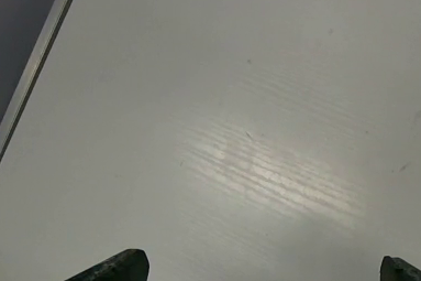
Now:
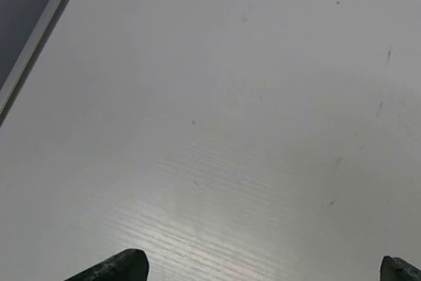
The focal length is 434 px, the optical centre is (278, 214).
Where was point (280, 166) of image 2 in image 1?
[347, 120]
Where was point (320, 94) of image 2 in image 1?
[405, 30]
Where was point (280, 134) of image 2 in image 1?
[351, 81]
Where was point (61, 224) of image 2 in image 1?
[107, 172]
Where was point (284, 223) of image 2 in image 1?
[345, 187]
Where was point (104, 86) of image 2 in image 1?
[154, 17]
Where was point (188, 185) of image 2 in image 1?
[240, 137]
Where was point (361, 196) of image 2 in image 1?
out of view
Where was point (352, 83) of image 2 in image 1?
out of view
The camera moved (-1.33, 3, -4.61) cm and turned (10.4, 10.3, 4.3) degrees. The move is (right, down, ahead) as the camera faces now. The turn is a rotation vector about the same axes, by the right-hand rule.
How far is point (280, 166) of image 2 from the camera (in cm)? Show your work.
Match in image 1: (347, 120)
Lens distortion: small
With the camera's turn undone = (347, 120) rotated by (-10.4, -10.3, -4.3) degrees = (264, 199)
Parallax in y = 199 - 166 = 33 px
Pixels from centre = 199 - 214 = -15 px
Depth = (focal length * move down - pixels from centre * move ahead) / parallax = (434 * 3 - (-15) * (-4.61)) / 33 = (1302 - 69.15) / 33 = 1232.85 / 33 = 37.4 cm
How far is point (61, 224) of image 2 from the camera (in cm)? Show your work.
Match in image 1: (107, 172)
Lens distortion: small
With the camera's turn undone = (107, 172) rotated by (-10.4, -10.3, -4.3) degrees = (8, 268)
Parallax in x = 8 - 61 = -53 px
Pixels from centre = 8 - 278 = -270 px
Depth = (focal length * move right - pixels from centre * move ahead) / parallax = (434 * (-1.33) - (-270) * (-4.61)) / (-53) = (-577.22 - 1244.7) / (-53) = -1821.92 / (-53) = 34.4 cm
